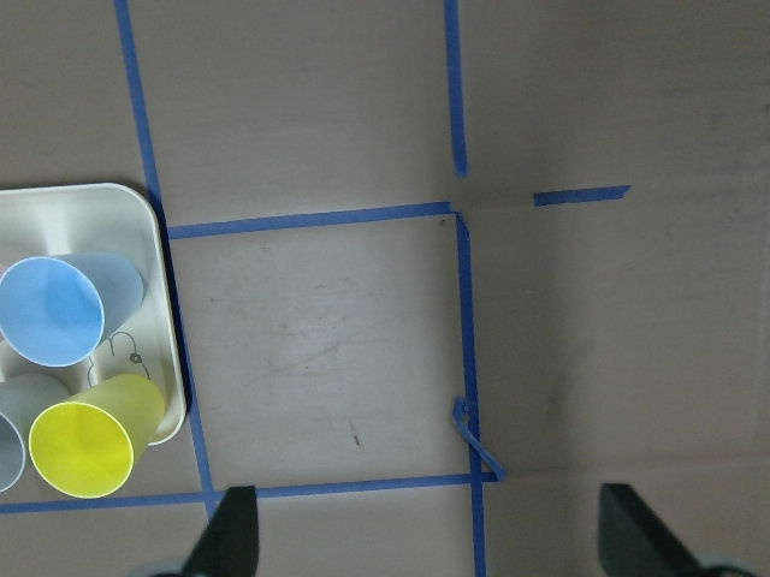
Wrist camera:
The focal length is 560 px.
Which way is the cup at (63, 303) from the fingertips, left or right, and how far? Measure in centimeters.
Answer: It's 26 cm to the left.
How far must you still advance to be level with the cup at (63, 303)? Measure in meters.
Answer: 0.27 m forward.
